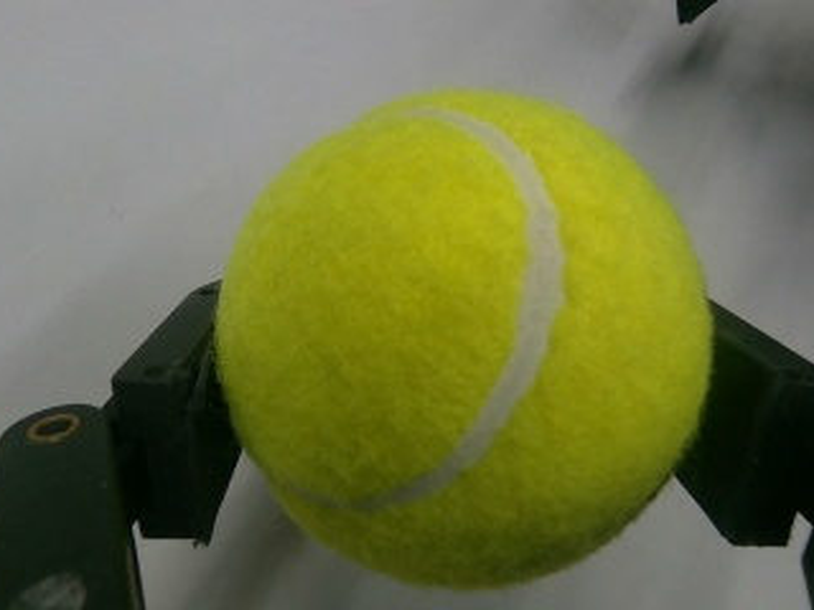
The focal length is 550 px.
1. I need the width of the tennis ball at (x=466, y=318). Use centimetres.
Around 4.6 cm, I'd say.
